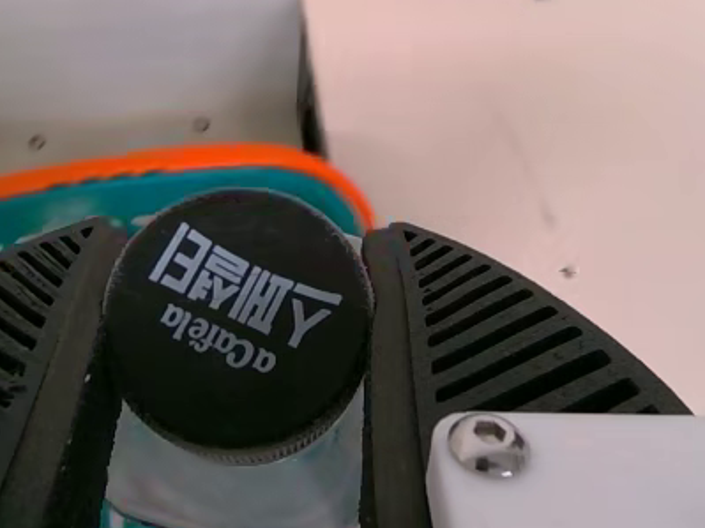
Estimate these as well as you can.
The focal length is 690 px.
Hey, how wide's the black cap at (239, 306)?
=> Around 3.7 centimetres across.
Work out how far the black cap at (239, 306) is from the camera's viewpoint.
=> Estimated at 9.7 centimetres.
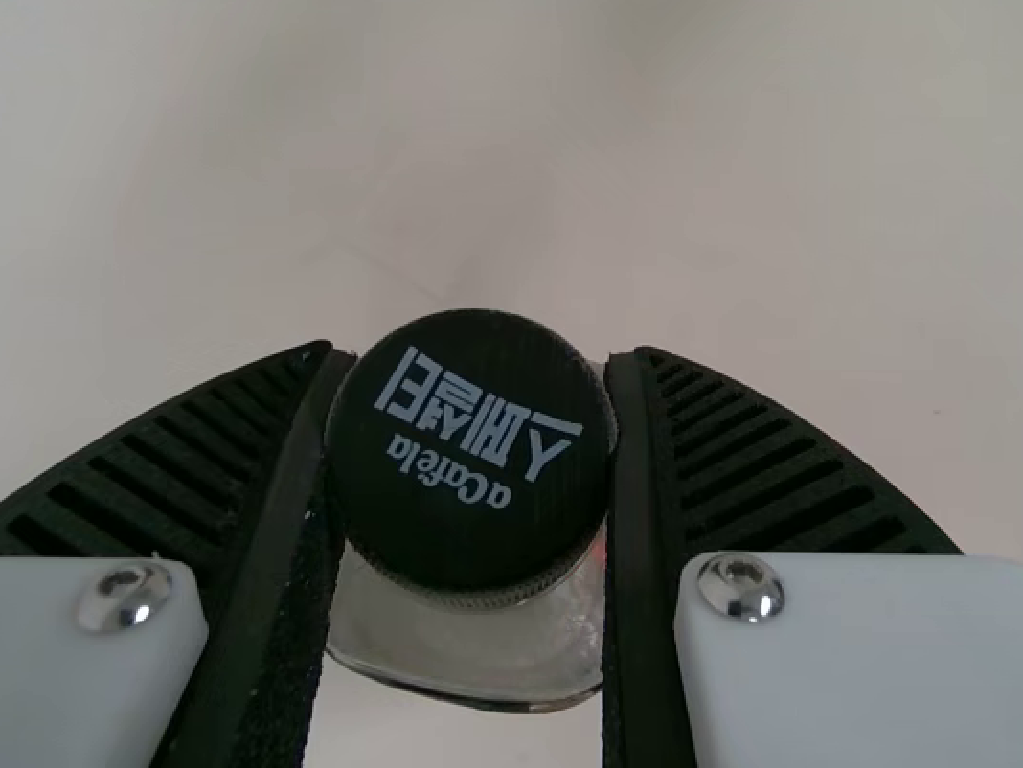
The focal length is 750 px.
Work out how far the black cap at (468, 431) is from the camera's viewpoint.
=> Estimated at 9.8 centimetres.
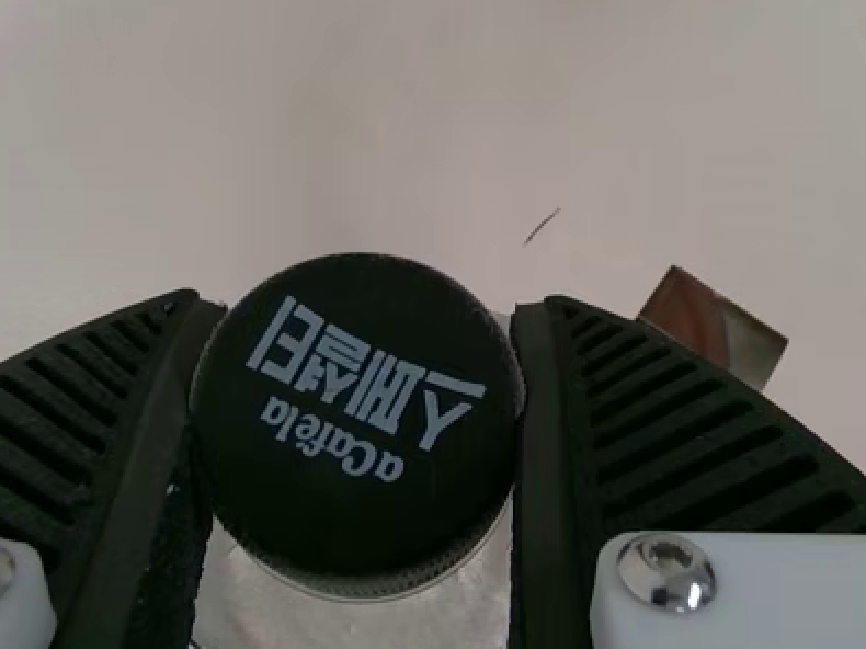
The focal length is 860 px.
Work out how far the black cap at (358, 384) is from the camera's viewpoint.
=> Estimated at 9.8 centimetres.
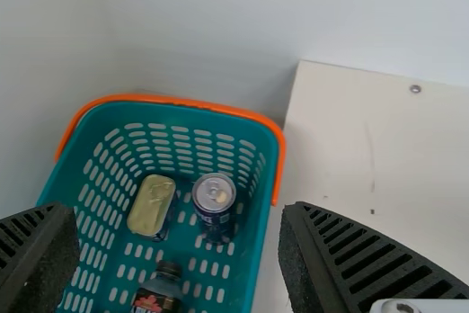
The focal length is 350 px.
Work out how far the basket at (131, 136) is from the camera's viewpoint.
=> Estimated at 53.8 centimetres.
